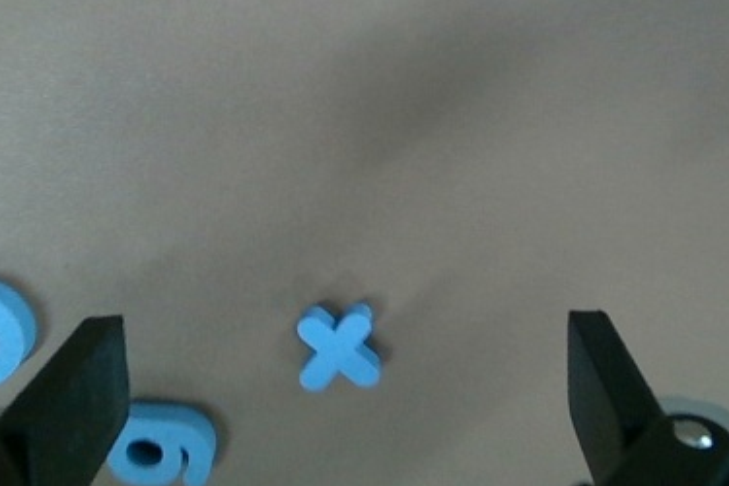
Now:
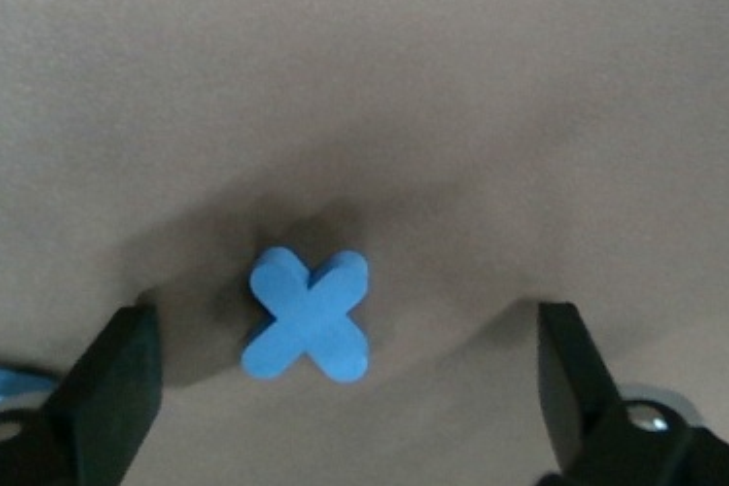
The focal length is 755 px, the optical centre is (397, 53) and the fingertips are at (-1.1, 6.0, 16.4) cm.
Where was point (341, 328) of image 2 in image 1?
[359, 352]
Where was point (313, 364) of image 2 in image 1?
[345, 377]
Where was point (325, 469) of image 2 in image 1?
[364, 444]
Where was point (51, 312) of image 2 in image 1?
[179, 365]
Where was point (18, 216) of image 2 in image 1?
[151, 308]
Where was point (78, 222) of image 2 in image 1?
[189, 307]
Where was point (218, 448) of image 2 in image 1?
[293, 439]
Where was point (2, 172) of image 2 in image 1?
[138, 283]
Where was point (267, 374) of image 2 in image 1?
[317, 387]
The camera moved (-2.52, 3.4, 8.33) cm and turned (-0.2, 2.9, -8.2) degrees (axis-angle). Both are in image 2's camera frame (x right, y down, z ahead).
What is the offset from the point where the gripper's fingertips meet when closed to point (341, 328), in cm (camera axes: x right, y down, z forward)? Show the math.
Match in image 1: (359, 352)
Lens distortion: small
Corrected for the turn = (359, 352) rotated by (0.2, -2.9, 8.2) degrees = (278, 339)
Shift in x = 278 - 341 = -63 px
Pixels from centre = 278 - 397 = -119 px
Depth = (focal length * move right - pixels from centre * move ahead) / shift = (755 * (-2.52) - (-119) * 8.33) / (-63) = (-1902.6 - (-991.27)) / (-63) = -911.33 / (-63) = 14.5 cm
Right of the camera = (x - centre x) * depth / focal length = (341 - 397) * 14.5 / 755 = -1.1 cm
Down from the camera = (y - centre y) * depth / focal length = (328 - 53) * 14.5 / 755 = 5.3 cm
Offset = (right, down, depth) - fingertips = (-1.1, 5.3, 14.5) - (-1.1, 6.0, 16.4) = (0.0, -0.7, -1.9) cm
Would closing now pinch that exact spot? yes
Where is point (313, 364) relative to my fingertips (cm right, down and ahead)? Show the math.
Match in image 1: (345, 377)
Lens distortion: small
Corrected for the turn = (345, 377) rotated by (0.2, -2.9, 8.2) degrees = (261, 362)
Shift in x = 261 - 313 = -52 px
Pixels from centre = 261 - 397 = -136 px
Depth = (focal length * move right - pixels from centre * move ahead) / shift = (755 * (-2.52) - (-136) * 8.33) / (-52) = (-1902.6 - (-1132.88)) / (-52) = -769.72 / (-52) = 14.8 cm
Right of the camera = (x - centre x) * depth / focal length = (313 - 397) * 14.8 / 755 = -1.6 cm
Down from the camera = (y - centre y) * depth / focal length = (364 - 53) * 14.8 / 755 = 6.1 cm
Offset = (right, down, depth) - fingertips = (-1.6, 6.1, 14.8) - (-1.1, 6.0, 16.4) = (-0.5, 0.1, -1.6) cm
Would closing now pinch that exact spot? yes
